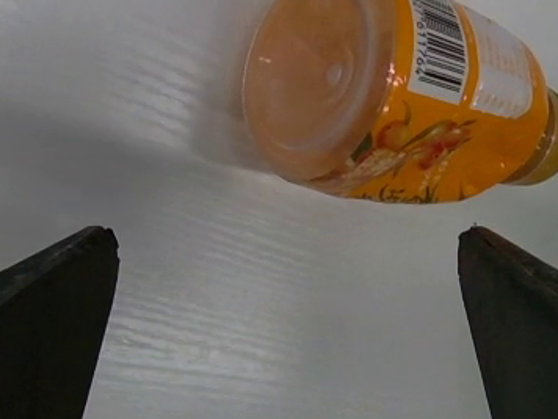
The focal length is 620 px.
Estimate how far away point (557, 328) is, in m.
0.09
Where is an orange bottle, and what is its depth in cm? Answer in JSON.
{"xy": [394, 85], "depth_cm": 14.4}
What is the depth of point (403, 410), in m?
0.26
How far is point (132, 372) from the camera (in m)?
0.20
